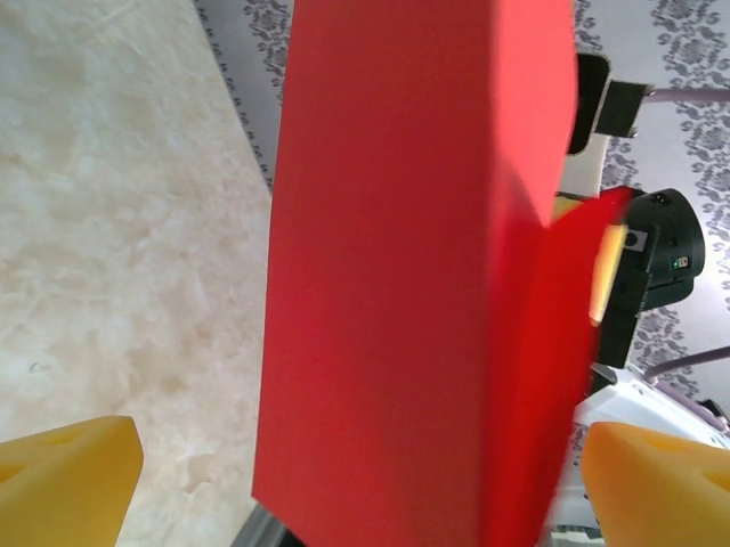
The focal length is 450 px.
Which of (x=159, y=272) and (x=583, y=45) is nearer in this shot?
(x=159, y=272)

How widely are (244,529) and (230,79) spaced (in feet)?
2.084

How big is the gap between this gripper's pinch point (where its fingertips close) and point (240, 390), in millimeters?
411

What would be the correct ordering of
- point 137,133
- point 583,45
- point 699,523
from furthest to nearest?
point 583,45 > point 137,133 > point 699,523

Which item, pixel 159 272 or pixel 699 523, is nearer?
pixel 699 523

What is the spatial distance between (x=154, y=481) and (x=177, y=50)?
502 mm

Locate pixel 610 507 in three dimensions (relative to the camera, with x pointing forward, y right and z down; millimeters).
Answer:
(84, 48, 44)

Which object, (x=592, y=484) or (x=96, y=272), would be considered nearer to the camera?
(x=592, y=484)

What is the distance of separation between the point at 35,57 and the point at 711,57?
76.4cm

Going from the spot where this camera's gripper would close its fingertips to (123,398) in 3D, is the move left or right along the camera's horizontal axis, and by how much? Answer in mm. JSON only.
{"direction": "left", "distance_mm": 181}

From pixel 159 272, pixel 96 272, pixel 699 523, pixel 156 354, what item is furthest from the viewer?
pixel 159 272

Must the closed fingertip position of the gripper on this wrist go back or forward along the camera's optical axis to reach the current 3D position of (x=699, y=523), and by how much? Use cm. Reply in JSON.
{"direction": "back", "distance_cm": 3.1}

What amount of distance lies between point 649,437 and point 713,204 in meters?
0.694

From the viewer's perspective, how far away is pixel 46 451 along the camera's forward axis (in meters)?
0.073

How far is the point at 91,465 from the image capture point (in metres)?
0.078

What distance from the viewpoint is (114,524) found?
0.282 ft

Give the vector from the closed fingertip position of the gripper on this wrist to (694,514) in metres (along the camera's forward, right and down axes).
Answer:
(-0.030, 0.048, 0.000)

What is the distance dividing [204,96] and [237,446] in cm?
44.3

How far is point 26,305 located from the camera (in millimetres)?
297

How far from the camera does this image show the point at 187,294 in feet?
1.467

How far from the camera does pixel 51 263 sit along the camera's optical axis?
32.3cm

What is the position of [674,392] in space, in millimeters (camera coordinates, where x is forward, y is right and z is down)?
(361, 258, 94)

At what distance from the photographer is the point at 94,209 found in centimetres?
37.2

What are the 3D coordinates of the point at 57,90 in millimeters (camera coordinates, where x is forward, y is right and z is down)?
(373, -253, -157)

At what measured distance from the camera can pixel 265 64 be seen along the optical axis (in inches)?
28.02

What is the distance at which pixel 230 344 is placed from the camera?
485 millimetres

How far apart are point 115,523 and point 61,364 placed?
0.891 feet
